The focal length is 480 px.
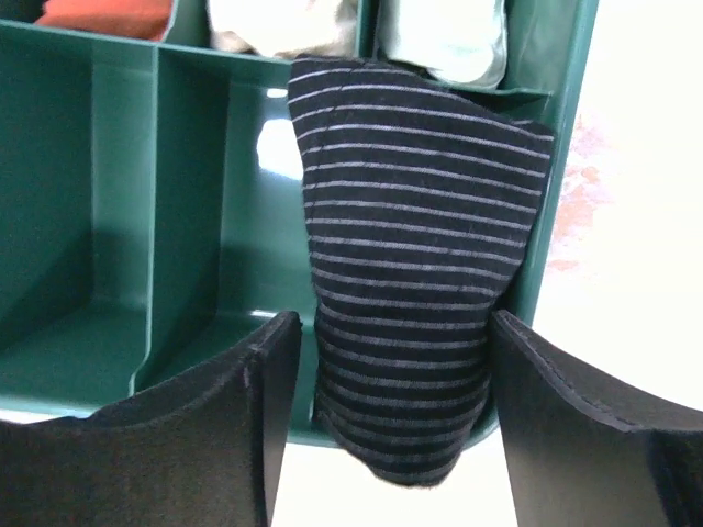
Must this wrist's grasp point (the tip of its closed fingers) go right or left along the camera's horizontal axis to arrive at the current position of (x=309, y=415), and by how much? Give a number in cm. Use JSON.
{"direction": "left", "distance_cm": 2.8}

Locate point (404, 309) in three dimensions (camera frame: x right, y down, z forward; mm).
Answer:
(14, 12, 124)

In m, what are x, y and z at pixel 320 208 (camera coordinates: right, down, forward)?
(-0.008, -0.014, 0.126)

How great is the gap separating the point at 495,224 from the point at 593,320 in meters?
0.131

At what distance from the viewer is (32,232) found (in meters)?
0.191

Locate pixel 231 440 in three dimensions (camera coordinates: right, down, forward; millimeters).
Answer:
(-22, 33, 90)

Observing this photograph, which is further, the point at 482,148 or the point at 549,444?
the point at 482,148

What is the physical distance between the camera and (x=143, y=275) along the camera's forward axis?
231mm

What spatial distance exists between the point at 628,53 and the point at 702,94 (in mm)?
39

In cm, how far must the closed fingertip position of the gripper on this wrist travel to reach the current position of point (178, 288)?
8.6

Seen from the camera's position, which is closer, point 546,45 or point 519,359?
point 519,359

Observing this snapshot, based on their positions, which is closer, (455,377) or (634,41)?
(455,377)

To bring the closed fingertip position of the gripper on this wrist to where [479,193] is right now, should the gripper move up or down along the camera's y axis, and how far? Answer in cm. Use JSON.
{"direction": "up", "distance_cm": 3.6}

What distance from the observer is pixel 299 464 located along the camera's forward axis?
25.0 cm

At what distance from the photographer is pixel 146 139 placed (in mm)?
218

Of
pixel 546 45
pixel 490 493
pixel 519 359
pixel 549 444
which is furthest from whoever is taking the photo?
pixel 490 493

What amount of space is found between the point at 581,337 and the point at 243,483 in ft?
0.604

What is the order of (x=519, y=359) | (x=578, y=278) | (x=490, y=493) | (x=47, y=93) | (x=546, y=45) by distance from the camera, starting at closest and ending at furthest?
(x=519, y=359) < (x=546, y=45) < (x=47, y=93) < (x=578, y=278) < (x=490, y=493)

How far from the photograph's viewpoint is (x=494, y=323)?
0.131m

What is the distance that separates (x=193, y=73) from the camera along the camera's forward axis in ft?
0.566

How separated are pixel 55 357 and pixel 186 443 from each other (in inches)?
5.47

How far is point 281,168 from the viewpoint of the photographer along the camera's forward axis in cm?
21.6

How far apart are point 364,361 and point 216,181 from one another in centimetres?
11.8

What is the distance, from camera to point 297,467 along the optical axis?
0.822 feet

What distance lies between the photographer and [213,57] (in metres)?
0.152

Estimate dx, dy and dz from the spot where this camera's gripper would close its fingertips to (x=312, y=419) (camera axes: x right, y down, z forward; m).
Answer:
(-0.026, 0.034, 0.010)

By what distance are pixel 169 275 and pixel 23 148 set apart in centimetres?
7.0
